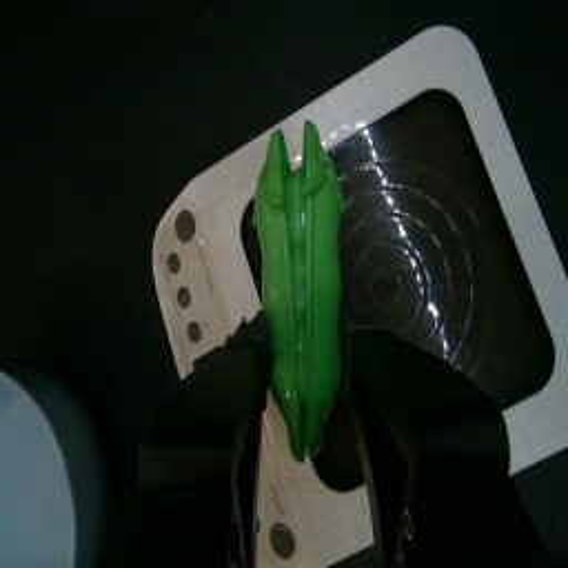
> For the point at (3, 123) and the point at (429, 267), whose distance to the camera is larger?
point at (3, 123)
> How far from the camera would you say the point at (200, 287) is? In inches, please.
6.8
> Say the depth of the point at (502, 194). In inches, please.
5.9
